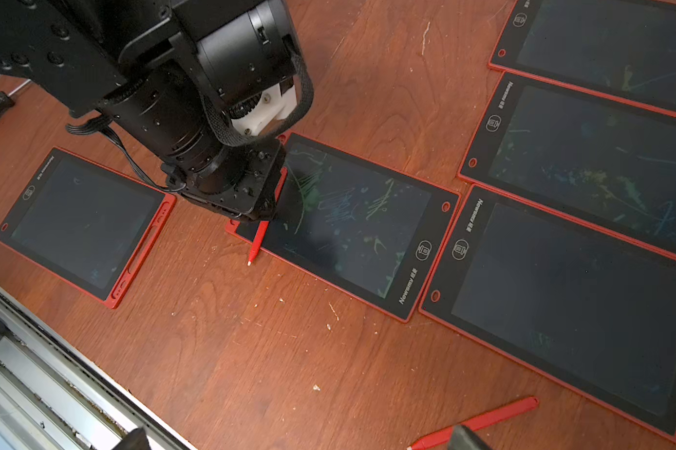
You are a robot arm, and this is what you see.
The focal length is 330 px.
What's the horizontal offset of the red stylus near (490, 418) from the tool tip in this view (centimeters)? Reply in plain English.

Should be 15.7 cm to the right.

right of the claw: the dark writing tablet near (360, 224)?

yes

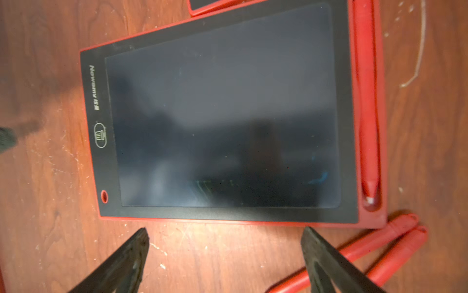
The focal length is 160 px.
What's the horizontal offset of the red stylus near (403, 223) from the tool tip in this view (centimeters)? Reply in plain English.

Should be 10.5 cm to the right.

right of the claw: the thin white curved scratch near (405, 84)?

yes

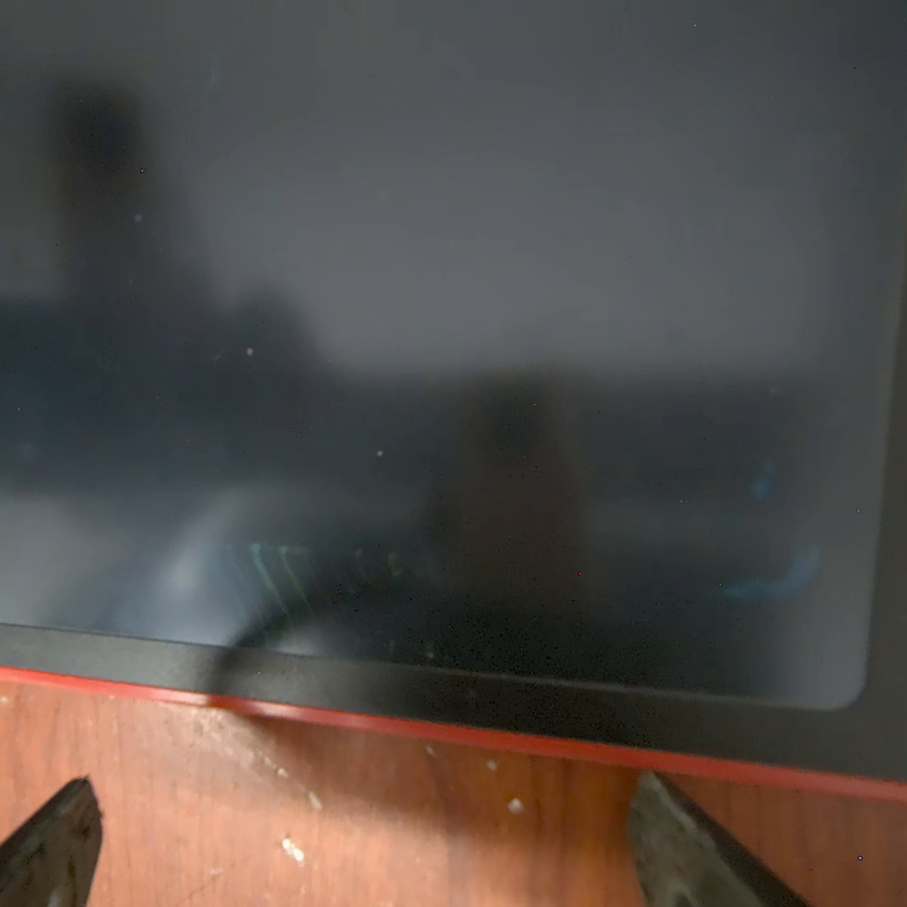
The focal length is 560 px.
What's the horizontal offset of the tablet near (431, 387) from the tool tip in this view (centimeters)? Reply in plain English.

Should be 0.9 cm to the right.

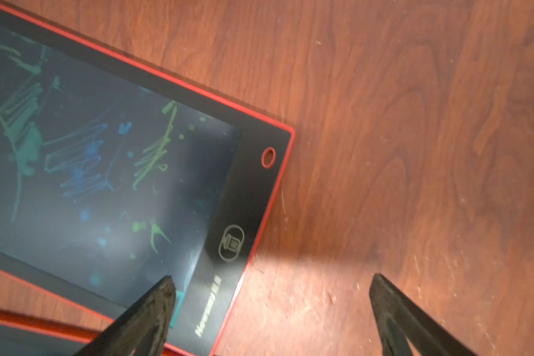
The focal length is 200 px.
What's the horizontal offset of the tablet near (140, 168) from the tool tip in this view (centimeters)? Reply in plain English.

Should be 8.3 cm to the left.

